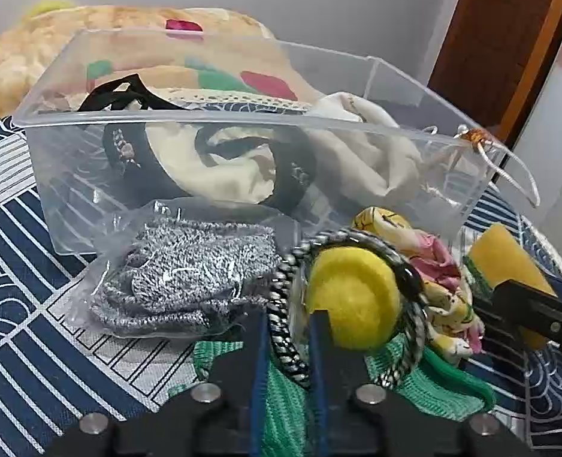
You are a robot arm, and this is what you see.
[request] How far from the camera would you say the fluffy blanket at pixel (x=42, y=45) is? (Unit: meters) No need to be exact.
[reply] 0.52 m
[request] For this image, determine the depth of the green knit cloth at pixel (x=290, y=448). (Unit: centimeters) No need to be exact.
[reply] 9 cm
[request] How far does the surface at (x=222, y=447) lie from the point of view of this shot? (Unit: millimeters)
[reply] 65 mm
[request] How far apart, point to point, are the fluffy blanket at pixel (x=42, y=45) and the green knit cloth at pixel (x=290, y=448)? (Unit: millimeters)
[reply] 734 mm
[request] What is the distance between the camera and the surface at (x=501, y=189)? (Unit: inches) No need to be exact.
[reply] 49 in
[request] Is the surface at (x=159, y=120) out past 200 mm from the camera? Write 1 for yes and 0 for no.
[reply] 0
